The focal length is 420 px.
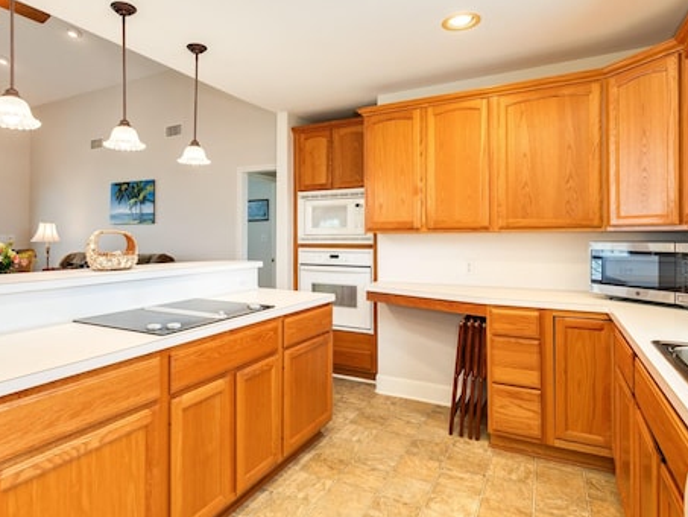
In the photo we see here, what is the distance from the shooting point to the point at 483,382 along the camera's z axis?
2993 mm

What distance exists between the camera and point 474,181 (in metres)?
2.98

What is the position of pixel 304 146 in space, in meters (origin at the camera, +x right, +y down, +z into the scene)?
(-0.40, -1.09, 3.95)

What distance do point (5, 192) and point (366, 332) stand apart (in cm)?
673

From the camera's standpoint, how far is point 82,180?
20.7 feet

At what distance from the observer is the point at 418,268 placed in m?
3.52

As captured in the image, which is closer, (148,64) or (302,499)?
(302,499)

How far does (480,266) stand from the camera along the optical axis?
332 cm

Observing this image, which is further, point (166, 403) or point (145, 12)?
point (145, 12)

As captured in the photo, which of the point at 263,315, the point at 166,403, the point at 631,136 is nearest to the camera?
the point at 166,403

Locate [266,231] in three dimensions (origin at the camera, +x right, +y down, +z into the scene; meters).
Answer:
(-1.25, -0.43, 6.50)

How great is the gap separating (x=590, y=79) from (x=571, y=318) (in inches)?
57.6

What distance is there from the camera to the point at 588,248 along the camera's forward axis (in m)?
2.99

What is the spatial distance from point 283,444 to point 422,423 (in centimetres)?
121

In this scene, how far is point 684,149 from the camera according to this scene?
2.22m

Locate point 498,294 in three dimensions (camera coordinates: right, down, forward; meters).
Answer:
(1.01, 0.23, 2.86)

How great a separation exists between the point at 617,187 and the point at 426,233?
1210 millimetres

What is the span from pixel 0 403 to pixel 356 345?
119 inches

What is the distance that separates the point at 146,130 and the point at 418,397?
5.00 metres

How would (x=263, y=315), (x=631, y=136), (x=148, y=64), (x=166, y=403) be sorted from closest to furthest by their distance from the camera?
(x=166, y=403) → (x=263, y=315) → (x=631, y=136) → (x=148, y=64)

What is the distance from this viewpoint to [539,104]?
2774 mm

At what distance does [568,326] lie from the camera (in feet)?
8.12

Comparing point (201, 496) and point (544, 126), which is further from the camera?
point (544, 126)
